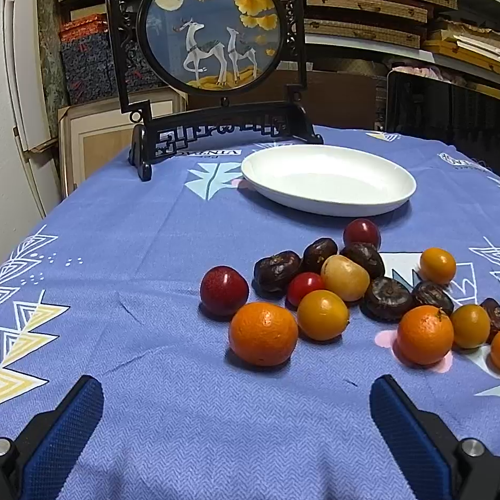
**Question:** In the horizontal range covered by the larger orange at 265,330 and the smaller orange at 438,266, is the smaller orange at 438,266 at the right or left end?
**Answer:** Right

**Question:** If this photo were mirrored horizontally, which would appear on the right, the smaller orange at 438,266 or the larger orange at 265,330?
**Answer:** The larger orange

